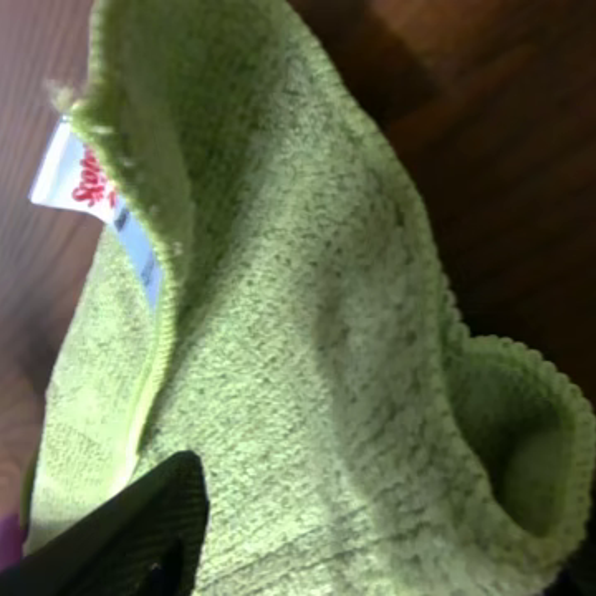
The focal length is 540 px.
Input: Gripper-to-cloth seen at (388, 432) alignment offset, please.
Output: 0.5 cm to the right, then 1.3 cm up
